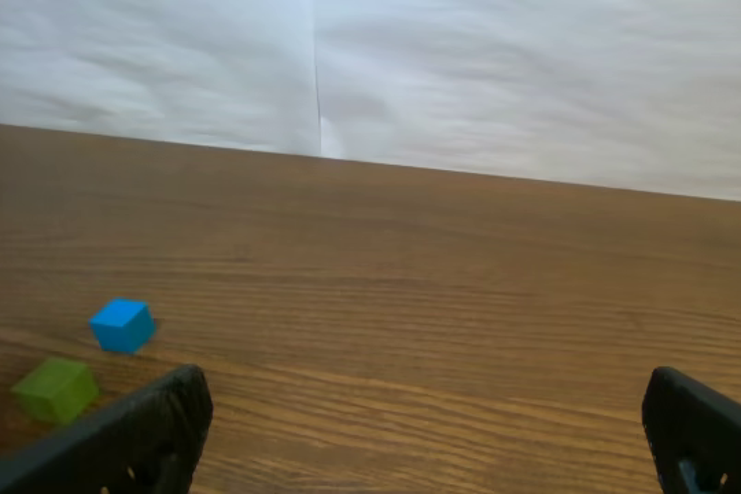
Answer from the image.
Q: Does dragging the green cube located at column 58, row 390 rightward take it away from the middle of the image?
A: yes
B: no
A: B
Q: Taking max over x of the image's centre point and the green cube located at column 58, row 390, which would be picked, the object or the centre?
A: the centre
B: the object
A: A
